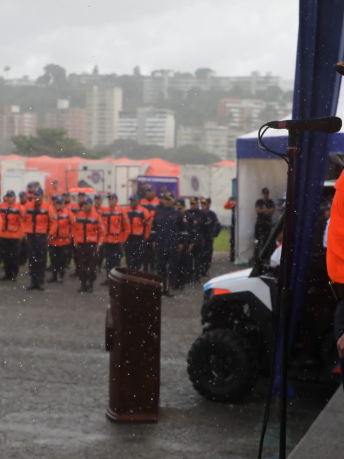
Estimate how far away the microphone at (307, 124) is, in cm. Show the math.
Edges: (264, 126), (341, 120)
Physical size across the line of sight ~ 33.3 cm
Size in pixels = sqrt((341 - 264)**2 + (126 - 120)**2) = 77 px
Focal length ~ 730 px
Depth = focal length * physical size / size in pixels = 730 * 33.3 / 77 = 315.7 cm
